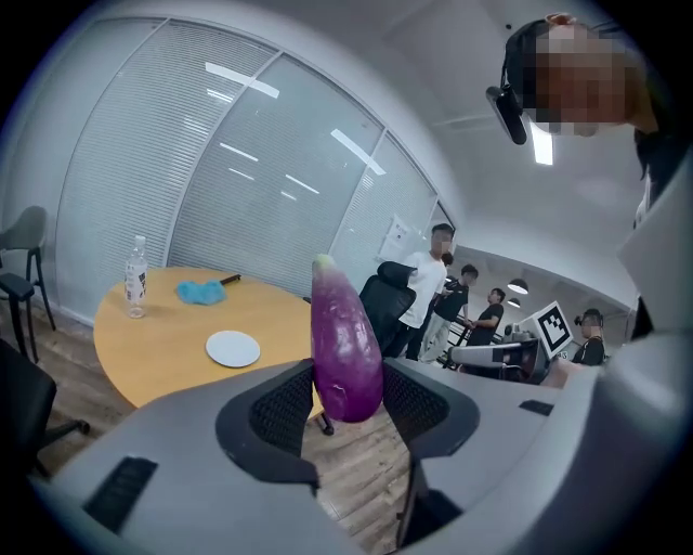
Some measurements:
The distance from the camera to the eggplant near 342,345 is 10.4 cm.
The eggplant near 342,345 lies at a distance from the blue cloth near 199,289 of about 70.5 cm.
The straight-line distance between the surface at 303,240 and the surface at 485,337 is 238.2 cm.
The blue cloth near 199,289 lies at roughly 51.3 cm from the camera.
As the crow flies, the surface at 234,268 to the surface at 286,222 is 46.4 cm.
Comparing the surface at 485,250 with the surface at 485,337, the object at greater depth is the surface at 485,250.
